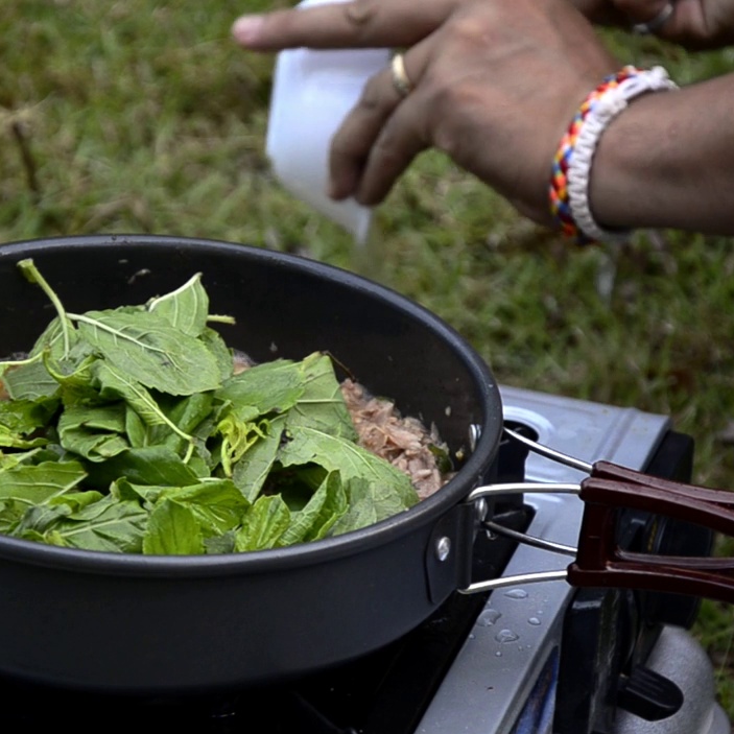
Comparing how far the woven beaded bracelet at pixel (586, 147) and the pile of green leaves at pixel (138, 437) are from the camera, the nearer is the pile of green leaves.
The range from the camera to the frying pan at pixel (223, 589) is 580 millimetres.
